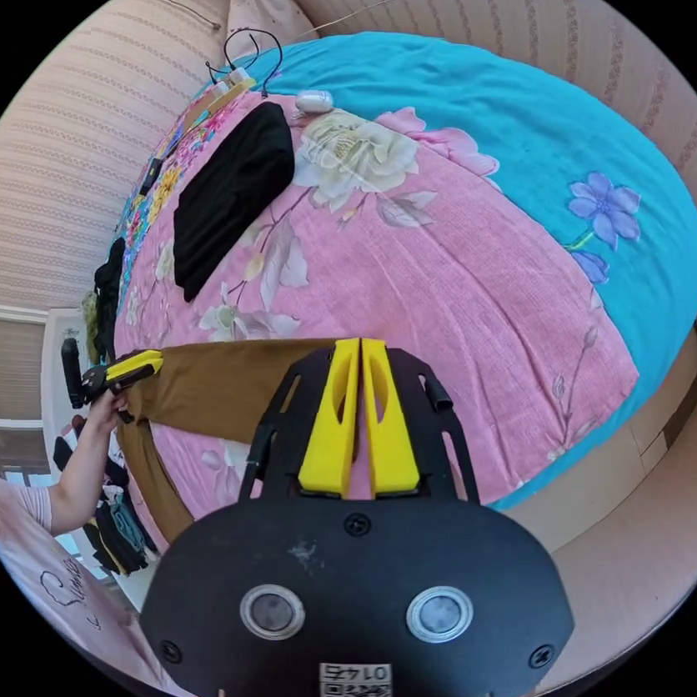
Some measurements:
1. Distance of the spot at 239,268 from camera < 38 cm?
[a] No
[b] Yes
b
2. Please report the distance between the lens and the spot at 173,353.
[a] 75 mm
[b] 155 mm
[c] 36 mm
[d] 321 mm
d
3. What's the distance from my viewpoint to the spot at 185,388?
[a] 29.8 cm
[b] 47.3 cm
a
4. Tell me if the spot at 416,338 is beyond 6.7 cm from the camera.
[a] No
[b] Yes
b
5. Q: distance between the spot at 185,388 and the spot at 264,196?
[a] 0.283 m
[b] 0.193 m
a
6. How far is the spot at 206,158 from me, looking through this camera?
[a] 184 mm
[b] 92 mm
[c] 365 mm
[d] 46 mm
c
